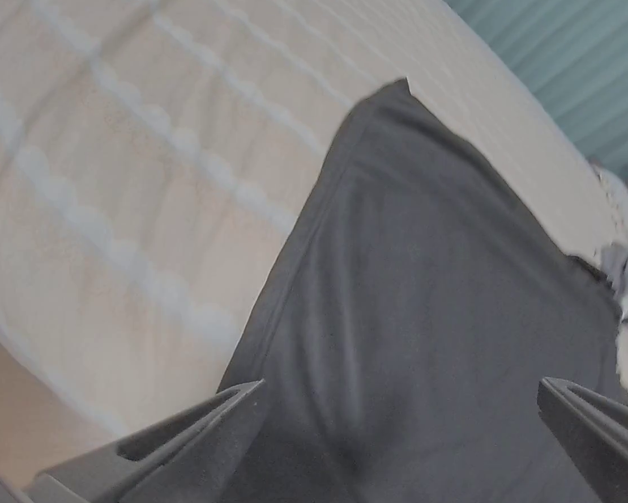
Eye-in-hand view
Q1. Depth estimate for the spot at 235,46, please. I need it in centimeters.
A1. 23 centimeters

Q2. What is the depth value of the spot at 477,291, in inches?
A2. 9 inches

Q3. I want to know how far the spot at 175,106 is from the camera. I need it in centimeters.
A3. 19 centimeters

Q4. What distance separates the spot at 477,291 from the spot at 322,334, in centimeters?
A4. 15 centimeters

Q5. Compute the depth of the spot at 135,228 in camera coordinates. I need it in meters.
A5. 0.15 meters

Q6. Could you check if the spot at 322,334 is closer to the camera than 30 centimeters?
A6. yes

